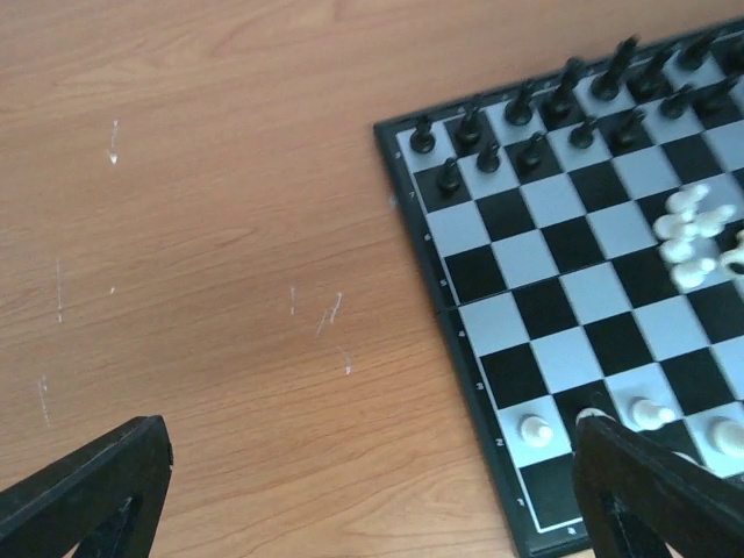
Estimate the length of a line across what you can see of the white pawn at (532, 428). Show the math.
Real size ~ 1.7 cm
Edges: (523, 419), (546, 443)
Size in pixels = sqrt((546 - 523)**2 + (443 - 419)**2) = 33 px
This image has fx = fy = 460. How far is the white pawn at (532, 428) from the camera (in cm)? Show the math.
Depth = focal length * real size / size in pixels = 460 * 1.7 / 33 = 23.7 cm
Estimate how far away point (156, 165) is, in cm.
34.3
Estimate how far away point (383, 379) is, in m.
0.28
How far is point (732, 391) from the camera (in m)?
0.25
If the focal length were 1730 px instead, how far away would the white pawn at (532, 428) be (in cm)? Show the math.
Depth = focal length * real size / size in pixels = 1730 * 1.7 / 33 = 89.1 cm
